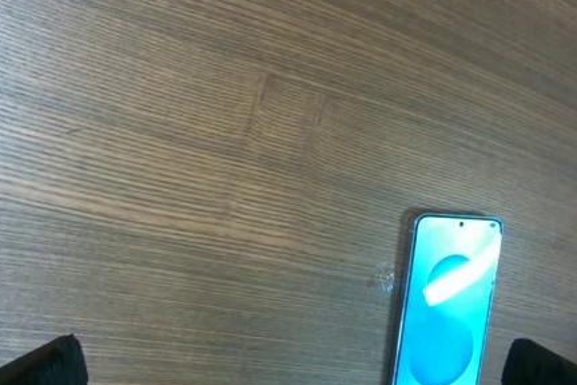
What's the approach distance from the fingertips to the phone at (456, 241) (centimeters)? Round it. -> 18 cm
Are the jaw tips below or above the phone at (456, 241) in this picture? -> below
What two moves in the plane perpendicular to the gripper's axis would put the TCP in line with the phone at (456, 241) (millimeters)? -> 102 mm right; 73 mm down
